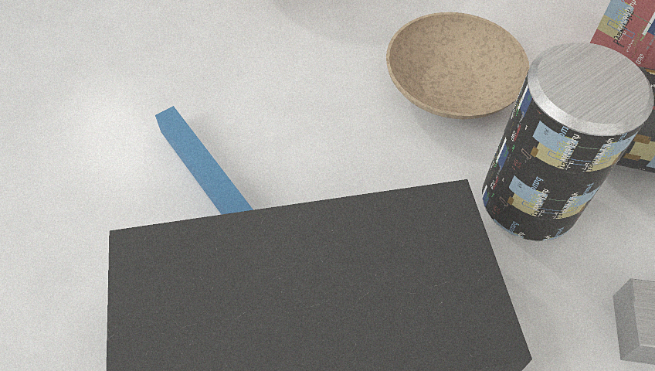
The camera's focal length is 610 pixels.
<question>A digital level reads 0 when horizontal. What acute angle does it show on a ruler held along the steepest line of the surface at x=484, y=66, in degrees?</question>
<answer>31 degrees.</answer>
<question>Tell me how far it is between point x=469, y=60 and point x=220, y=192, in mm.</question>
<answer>231 mm.</answer>
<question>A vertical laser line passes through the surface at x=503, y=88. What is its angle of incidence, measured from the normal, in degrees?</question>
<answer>37 degrees.</answer>
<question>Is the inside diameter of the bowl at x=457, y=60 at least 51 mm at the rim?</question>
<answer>Yes.</answer>
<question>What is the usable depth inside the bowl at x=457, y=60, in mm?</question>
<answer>26 mm.</answer>
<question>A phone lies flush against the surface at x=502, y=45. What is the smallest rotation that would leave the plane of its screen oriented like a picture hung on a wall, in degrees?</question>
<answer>38 degrees.</answer>
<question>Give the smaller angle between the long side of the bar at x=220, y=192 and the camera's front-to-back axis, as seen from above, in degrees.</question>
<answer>37 degrees.</answer>
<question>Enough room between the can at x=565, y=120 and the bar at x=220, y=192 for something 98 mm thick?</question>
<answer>Yes.</answer>
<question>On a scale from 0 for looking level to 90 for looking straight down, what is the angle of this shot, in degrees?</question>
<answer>57 degrees.</answer>
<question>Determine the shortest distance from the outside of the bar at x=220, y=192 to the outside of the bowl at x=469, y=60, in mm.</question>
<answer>139 mm.</answer>
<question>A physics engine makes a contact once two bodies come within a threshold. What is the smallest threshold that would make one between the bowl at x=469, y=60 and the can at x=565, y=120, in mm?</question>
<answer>29 mm.</answer>
